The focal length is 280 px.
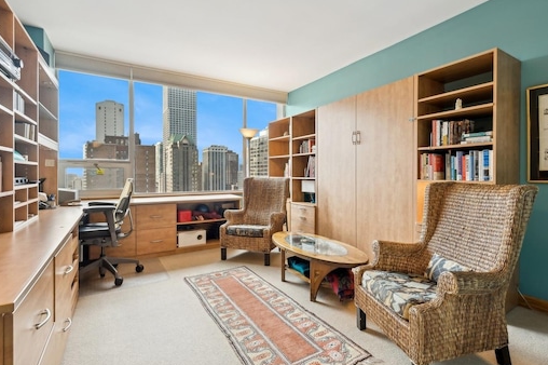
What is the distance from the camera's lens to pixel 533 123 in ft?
7.42

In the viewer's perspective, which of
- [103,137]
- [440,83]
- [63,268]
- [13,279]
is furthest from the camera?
[103,137]

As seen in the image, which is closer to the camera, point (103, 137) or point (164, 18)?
point (164, 18)

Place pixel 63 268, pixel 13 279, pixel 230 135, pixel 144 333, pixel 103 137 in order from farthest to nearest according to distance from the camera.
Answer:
pixel 230 135
pixel 103 137
pixel 144 333
pixel 63 268
pixel 13 279

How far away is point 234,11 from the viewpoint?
284cm

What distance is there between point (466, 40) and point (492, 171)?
4.89 ft

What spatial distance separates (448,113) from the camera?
8.11ft

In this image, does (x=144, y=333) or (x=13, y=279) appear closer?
(x=13, y=279)

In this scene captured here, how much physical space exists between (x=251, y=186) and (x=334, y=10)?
2.50 meters

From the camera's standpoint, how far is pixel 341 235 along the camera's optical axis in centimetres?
362

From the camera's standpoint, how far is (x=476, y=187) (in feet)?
6.35

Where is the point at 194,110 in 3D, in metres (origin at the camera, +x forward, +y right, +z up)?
(4.99, -1.38, 1.26)

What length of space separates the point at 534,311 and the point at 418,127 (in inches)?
72.7

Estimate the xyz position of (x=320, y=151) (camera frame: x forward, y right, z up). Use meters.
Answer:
(3.96, 0.67, 0.44)

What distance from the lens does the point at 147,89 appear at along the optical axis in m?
4.62

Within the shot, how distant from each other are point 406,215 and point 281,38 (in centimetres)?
252

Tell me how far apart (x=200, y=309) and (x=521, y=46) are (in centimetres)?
359

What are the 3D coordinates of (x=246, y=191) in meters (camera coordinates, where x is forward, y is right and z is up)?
(4.21, -0.40, -0.13)

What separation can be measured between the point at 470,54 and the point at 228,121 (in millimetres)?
3901

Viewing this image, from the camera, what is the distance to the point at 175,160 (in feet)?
16.0

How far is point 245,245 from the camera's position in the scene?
3.65 meters

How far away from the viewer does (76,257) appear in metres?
2.51
